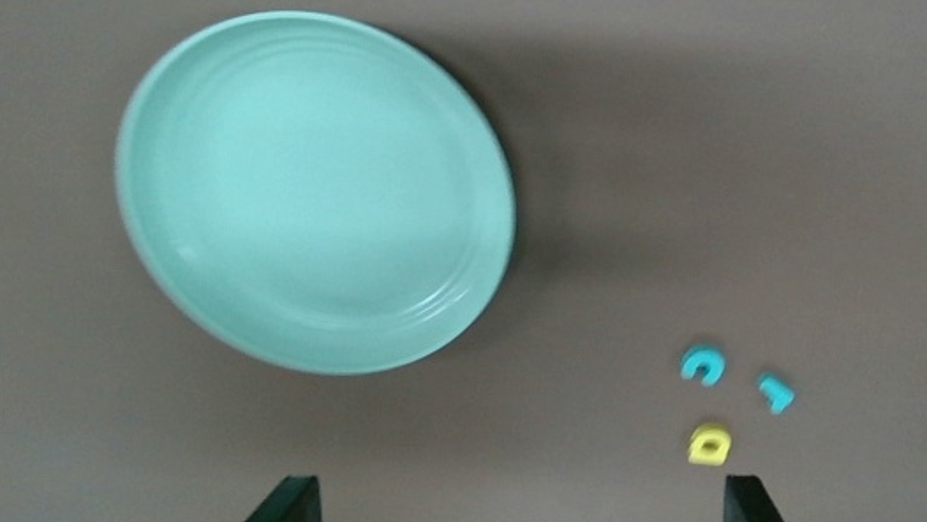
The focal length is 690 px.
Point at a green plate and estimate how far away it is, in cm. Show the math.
Location: (318, 191)
Edges: (143, 77), (485, 305)
Apparent span = √((485 - 143)² + (305 - 77)²) = 411 px
True span ≈ 19.8 cm
Depth = focal length · true span / apparent span = 690 · 19.8 / 411 = 33.2 cm
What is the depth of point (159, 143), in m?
0.34
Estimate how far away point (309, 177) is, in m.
0.36
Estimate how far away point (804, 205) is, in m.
0.38
